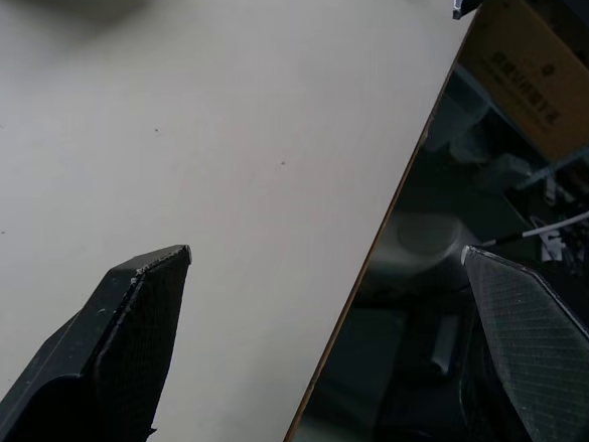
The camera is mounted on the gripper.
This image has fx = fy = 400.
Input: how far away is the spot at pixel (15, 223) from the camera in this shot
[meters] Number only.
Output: 0.122
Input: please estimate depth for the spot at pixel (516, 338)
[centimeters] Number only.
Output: 7.8
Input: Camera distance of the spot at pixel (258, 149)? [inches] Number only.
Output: 7.1
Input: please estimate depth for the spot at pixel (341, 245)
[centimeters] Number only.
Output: 18.1
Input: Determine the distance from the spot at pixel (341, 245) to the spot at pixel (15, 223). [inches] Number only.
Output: 4.9
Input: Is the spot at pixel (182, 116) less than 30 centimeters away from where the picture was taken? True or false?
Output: true
